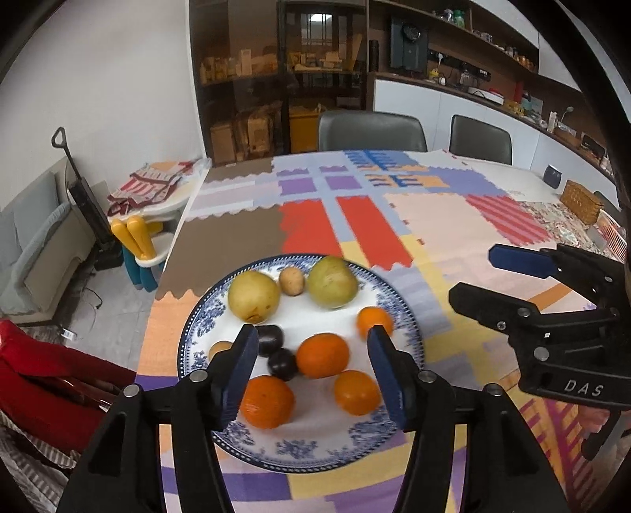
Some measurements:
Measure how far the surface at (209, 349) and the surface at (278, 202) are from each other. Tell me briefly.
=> From the surface at (209, 349) to the surface at (278, 202) it is 27.3 cm.
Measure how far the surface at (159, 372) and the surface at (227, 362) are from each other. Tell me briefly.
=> From the surface at (159, 372) to the surface at (227, 362) it is 16.0 cm.
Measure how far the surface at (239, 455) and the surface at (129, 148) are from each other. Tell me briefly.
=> From the surface at (239, 455) to the surface at (129, 148) it is 175.9 cm.
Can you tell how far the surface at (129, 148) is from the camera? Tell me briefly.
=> The range from the camera to the surface at (129, 148) is 110.1 cm.
